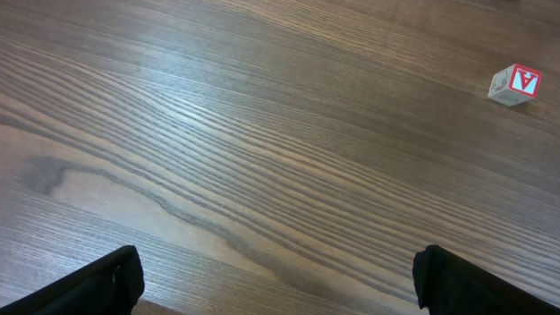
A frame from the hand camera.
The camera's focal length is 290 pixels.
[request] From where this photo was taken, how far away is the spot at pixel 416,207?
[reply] The depth is 315 mm.
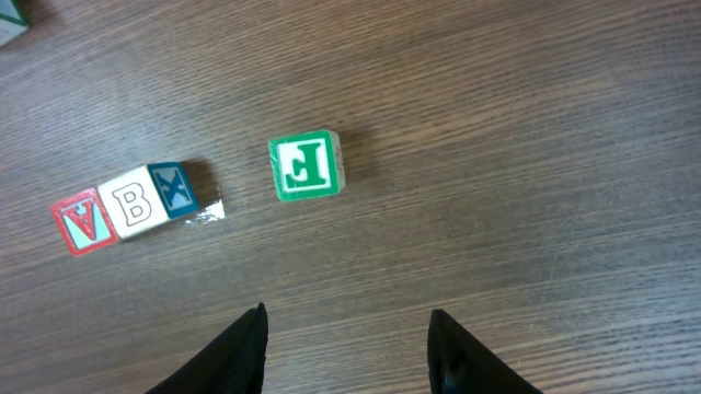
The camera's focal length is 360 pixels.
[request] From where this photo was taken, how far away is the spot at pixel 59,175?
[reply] The depth is 211 mm.
